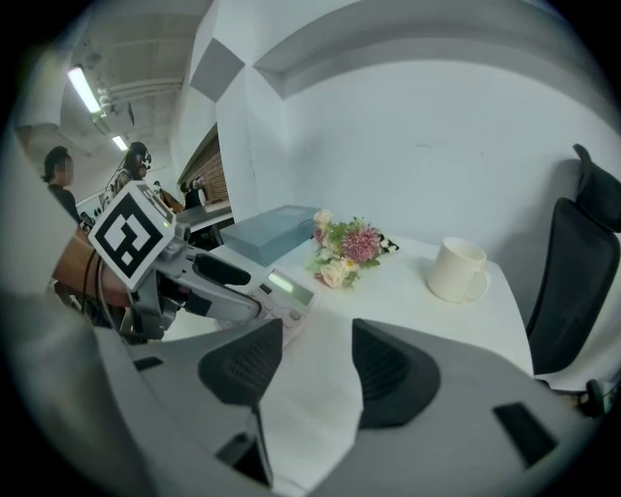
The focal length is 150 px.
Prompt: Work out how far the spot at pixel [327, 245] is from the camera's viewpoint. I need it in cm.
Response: 27.5 cm

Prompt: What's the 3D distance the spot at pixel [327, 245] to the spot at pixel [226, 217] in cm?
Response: 114.3 cm

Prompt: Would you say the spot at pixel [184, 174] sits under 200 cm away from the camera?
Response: no

